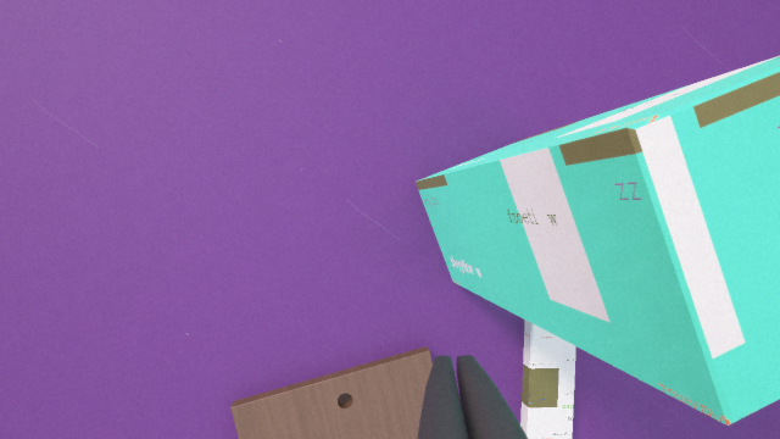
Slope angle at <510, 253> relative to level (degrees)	90
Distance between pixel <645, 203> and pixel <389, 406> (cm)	19
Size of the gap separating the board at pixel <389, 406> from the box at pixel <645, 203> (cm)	4
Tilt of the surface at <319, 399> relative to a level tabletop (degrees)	0
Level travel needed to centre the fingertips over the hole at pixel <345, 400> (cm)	7
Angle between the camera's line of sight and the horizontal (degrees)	81
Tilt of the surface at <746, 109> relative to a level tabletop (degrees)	0
